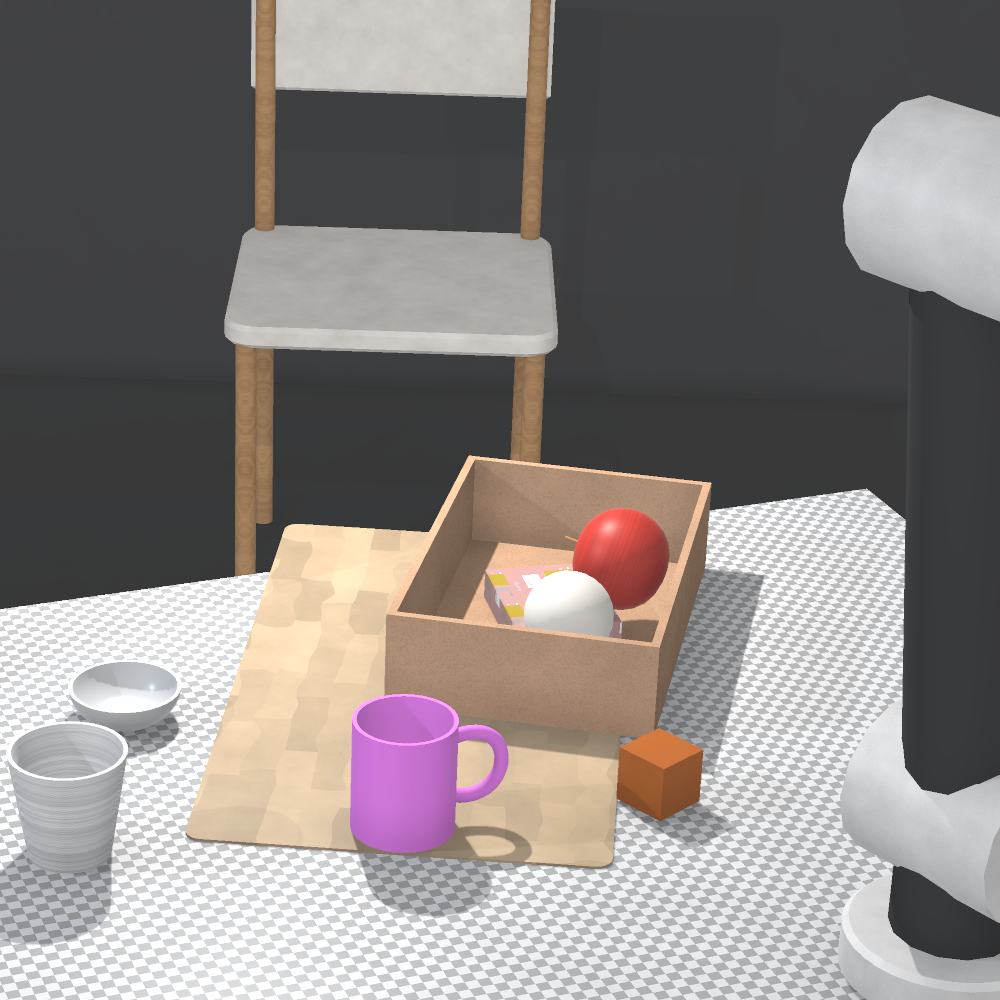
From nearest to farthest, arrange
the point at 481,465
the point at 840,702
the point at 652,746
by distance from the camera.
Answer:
the point at 652,746
the point at 840,702
the point at 481,465

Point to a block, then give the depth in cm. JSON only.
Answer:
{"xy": [659, 774], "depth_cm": 196.5}

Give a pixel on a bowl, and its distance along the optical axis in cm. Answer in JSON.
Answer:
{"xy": [125, 693], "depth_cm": 210.5}

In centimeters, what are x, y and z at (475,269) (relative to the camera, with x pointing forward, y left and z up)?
(399.0, 3.4, 32.0)

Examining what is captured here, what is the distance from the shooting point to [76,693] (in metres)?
2.077

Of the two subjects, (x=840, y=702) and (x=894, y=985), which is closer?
(x=894, y=985)

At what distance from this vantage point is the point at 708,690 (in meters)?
2.159

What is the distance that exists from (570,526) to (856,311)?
2.486 m

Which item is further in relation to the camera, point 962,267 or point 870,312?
point 870,312

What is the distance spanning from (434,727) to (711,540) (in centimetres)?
51.2

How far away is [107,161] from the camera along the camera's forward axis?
4640 mm

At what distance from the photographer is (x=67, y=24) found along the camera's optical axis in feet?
14.916

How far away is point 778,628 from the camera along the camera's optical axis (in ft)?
7.410

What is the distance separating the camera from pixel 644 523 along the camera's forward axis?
2183mm

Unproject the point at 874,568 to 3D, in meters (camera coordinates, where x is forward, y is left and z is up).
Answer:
(2.366, -0.308, -0.056)

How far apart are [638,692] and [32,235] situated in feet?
9.242

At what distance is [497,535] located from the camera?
2.370m

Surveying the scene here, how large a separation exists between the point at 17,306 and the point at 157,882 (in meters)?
2.967

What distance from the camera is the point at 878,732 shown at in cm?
177.2
